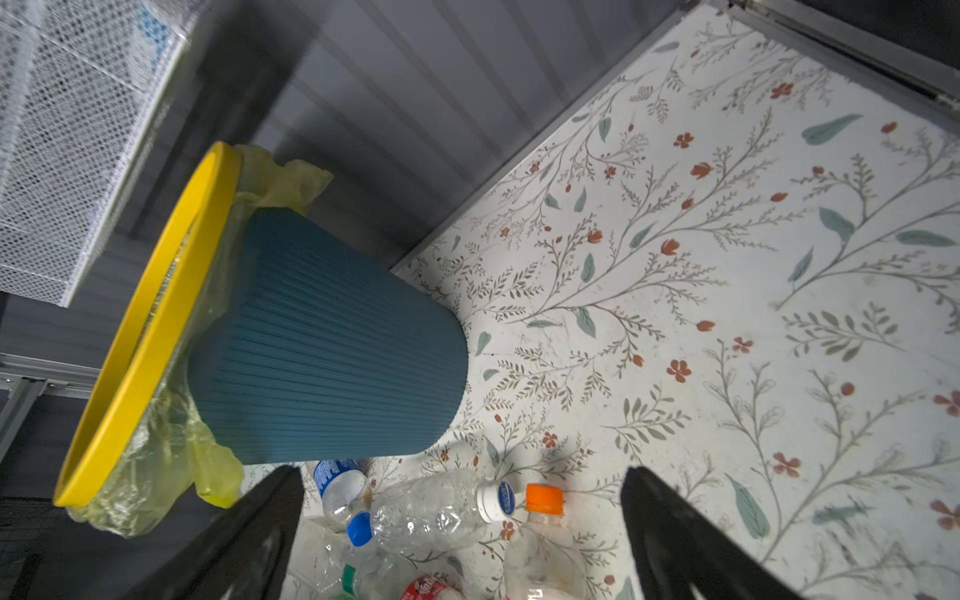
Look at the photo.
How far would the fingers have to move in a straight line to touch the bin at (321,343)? 0.208 metres
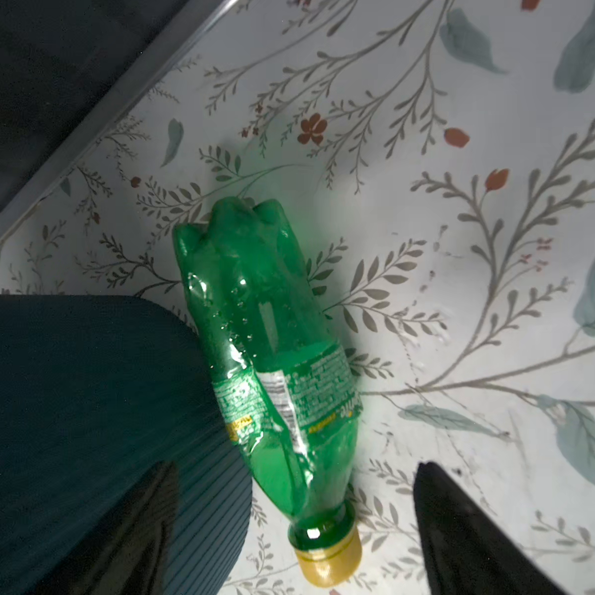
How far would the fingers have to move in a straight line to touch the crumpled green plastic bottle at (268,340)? 0.050 metres
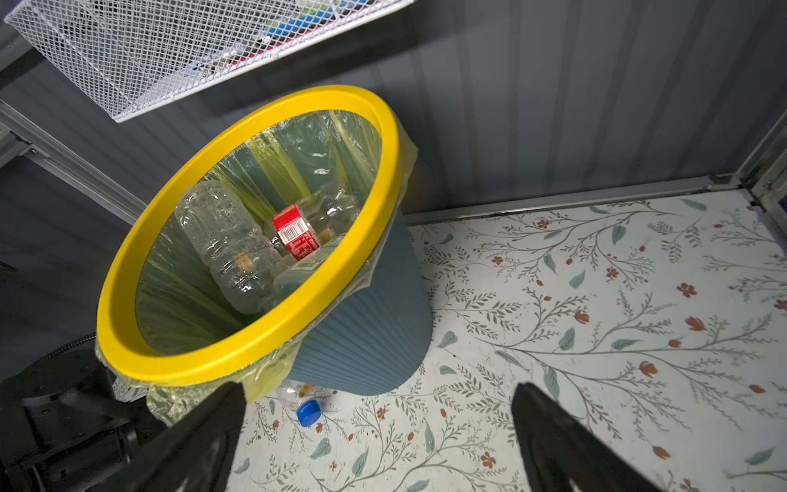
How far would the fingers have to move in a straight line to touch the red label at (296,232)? 0.245 metres
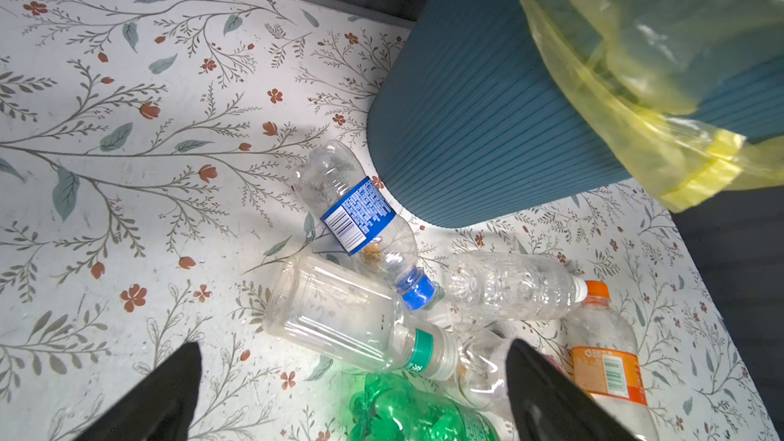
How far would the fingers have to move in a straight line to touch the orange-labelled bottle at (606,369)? 0.355 metres
